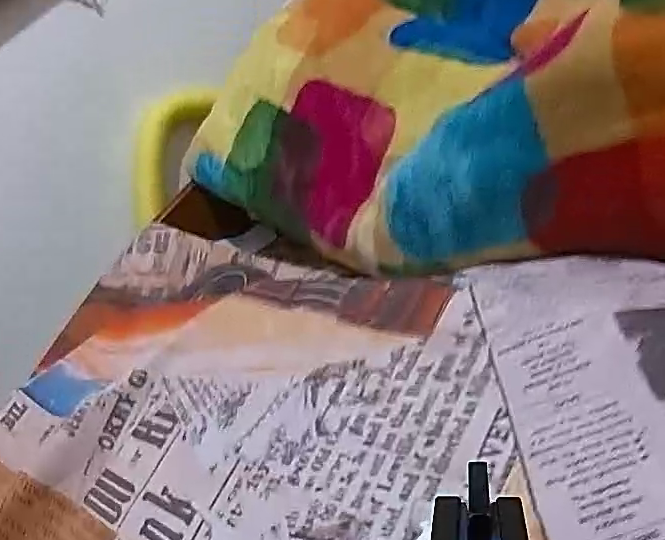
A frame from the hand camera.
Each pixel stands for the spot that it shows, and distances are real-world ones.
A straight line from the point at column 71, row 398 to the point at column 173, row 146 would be 925 millimeters long.
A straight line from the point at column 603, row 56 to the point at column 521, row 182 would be 89 millimeters long.
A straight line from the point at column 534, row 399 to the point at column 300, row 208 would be 405 millimeters long.
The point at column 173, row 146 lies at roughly 1320 millimeters from the camera.
